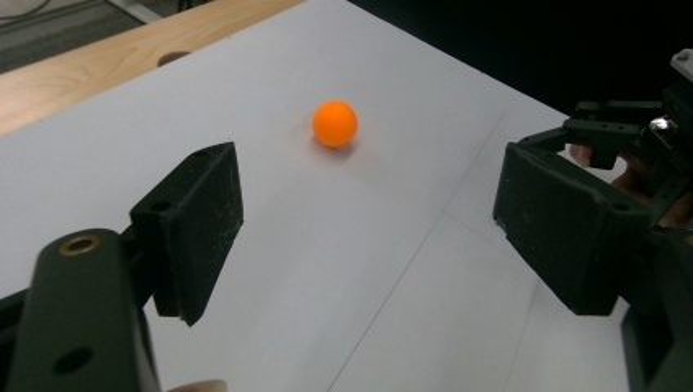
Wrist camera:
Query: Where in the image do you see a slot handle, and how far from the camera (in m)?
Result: This image doesn't seem to have a slot handle in it.
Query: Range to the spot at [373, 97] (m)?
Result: ~0.384 metres
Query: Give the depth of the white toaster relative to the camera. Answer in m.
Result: This image doesn't seem to have a white toaster in it.
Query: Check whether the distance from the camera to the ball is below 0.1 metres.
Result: no
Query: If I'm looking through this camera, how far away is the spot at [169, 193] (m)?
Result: ~0.077 metres
